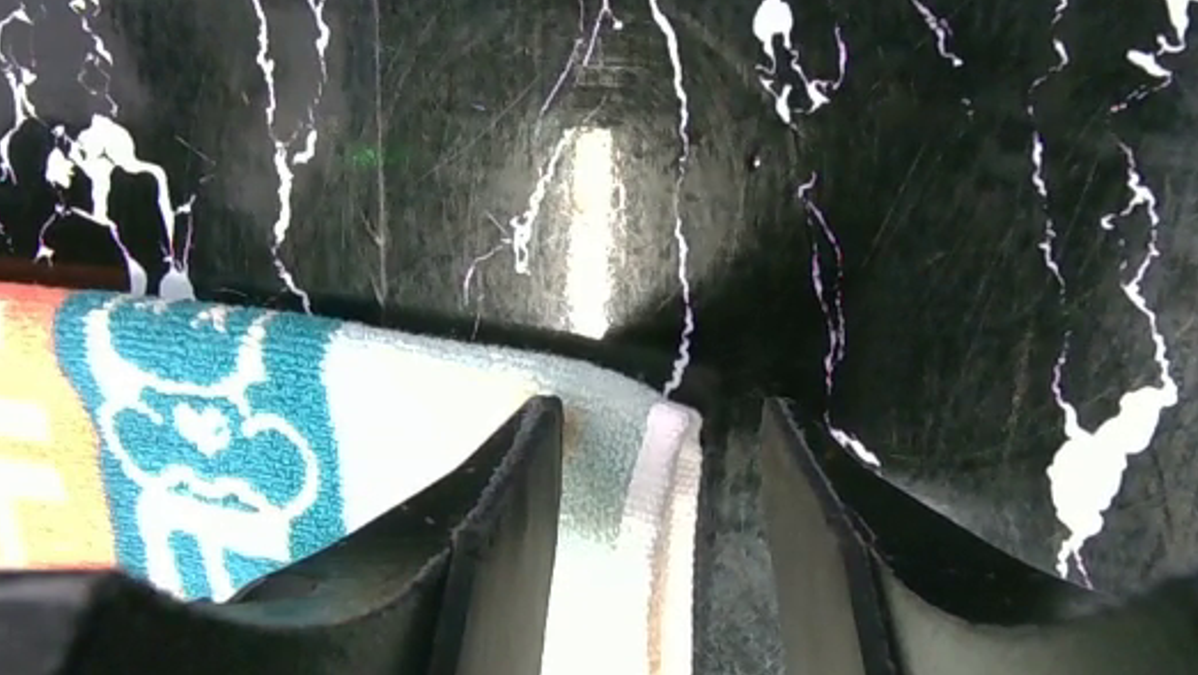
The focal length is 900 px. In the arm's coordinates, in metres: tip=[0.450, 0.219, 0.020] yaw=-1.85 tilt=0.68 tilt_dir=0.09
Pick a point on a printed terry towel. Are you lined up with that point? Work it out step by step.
Printed terry towel: pixel (189, 444)
Going straight down, the gripper lands at: (659, 421)
Gap right in the image: about -0.089 m
Gap up in the image: about -0.011 m
Image right, in the arm's axes = (cos(yaw), sin(yaw)) = (cos(-1.85), sin(-1.85)) = (-0.276, -0.961)
Image up, in the arm's axes = (-sin(yaw), cos(yaw)) = (0.961, -0.276)
Move = gap right * image right + gap up * image up = -0.089 * (-0.276, -0.961) + (-0.011) * (0.961, -0.276) = (0.014, 0.089) m
New position = tip + move = (0.450, 0.219) + (0.014, 0.089) = (0.464, 0.308) m
Distance to move = sqrt(0.014^2 + 0.089^2) = 0.090 m
Lined up (within 0.02 m)? 0.090 >= 0.02, so no
